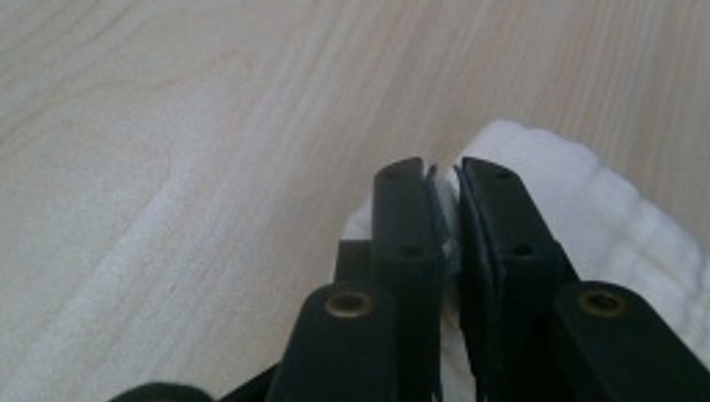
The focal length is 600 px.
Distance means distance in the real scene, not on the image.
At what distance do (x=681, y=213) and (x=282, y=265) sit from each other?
10.6 centimetres

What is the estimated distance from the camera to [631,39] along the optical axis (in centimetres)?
17.6

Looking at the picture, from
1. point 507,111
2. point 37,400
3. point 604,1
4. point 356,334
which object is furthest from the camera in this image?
point 604,1

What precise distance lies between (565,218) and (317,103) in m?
0.061

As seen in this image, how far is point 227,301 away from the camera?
116 mm

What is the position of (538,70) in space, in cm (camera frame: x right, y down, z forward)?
(5.0, -3.6, 16.0)

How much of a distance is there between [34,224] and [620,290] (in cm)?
10.0

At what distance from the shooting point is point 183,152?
12.5cm

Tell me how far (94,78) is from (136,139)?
0.017 meters

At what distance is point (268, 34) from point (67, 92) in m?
0.046

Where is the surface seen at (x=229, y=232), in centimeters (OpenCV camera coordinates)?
(-2.5, 0.6, 12.1)

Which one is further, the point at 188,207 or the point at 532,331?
the point at 188,207

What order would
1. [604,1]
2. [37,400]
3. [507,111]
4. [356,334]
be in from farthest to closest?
[604,1] → [507,111] → [37,400] → [356,334]

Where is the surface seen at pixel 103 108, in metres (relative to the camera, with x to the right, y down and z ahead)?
(-0.051, -0.019, 0.124)

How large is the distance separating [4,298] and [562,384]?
0.303ft

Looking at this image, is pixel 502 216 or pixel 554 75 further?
pixel 554 75

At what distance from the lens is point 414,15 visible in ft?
0.514

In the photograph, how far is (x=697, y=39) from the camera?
185 mm

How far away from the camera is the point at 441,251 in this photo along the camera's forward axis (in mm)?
83

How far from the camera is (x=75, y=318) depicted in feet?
0.355

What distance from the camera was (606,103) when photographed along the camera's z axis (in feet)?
0.532

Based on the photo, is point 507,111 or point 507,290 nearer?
point 507,290

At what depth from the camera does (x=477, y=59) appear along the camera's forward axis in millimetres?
156
